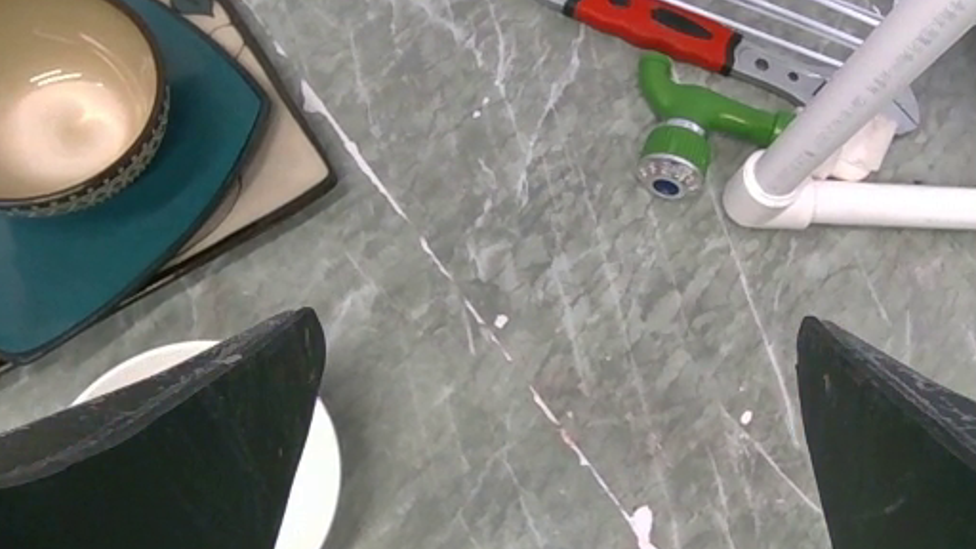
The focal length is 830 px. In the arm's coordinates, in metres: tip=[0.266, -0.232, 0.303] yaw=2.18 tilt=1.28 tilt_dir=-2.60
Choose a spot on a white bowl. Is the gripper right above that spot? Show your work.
White bowl: at (315, 488)
Going straight down, the gripper lands at: (469, 480)
Offset right in the image ≈ -0.068 m
Offset up in the image ≈ -0.010 m
Image right, in the arm's axes = (cos(yaw), sin(yaw)) = (cos(2.18), sin(2.18)) = (-0.572, 0.820)
Image up, in the arm's axes = (-sin(yaw), cos(yaw)) = (-0.820, -0.572)
Move = offset right × image right + offset up × image up = -0.068 × (-0.572, 0.820) + (-0.010) × (-0.820, -0.572) = (0.047, -0.050) m
Target = tip + move = (0.266, -0.232) + (0.047, -0.050) = (0.313, -0.282) m
Distance to move = √(0.047² + (-0.050)²) = 0.069 m
Lined up (within 0.02 m)? 0.069 ≥ 0.02, so no
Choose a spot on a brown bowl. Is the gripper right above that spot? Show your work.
Brown bowl: at (18, 105)
Going straight down, the gripper lands at: (469, 480)
Offset right in the image ≈ -0.224 m
Offset up in the image ≈ 0.159 m
Image right, in the arm's axes = (cos(yaw), sin(yaw)) = (cos(2.18), sin(2.18)) = (-0.572, 0.820)
Image up, in the arm's axes = (-sin(yaw), cos(yaw)) = (-0.820, -0.572)
Move = offset right × image right + offset up × image up = -0.224 × (-0.572, 0.820) + 0.159 × (-0.820, -0.572) = (-0.002, -0.275) m
Target = tip + move = (0.266, -0.232) + (-0.002, -0.275) = (0.264, -0.507) m
Distance to move = √((-0.002)² + (-0.275)²) = 0.275 m
Lined up (within 0.02 m)? 0.275 ≥ 0.02, so no
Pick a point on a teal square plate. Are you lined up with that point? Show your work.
Teal square plate: at (6, 279)
Going straight down, the gripper lands at: (469, 480)
Offset right in the image ≈ -0.216 m
Offset up in the image ≈ 0.079 m
Image right, in the arm's axes = (cos(yaw), sin(yaw)) = (cos(2.18), sin(2.18)) = (-0.572, 0.820)
Image up, in the arm's axes = (-sin(yaw), cos(yaw)) = (-0.820, -0.572)
Move = offset right × image right + offset up × image up = -0.216 × (-0.572, 0.820) + 0.079 × (-0.820, -0.572) = (0.059, -0.222) m
Target = tip + move = (0.266, -0.232) + (0.059, -0.222) = (0.325, -0.454) m
Distance to move = √(0.059² + (-0.222)²) = 0.230 m
Lined up (within 0.02 m)? 0.230 ≥ 0.02, so no
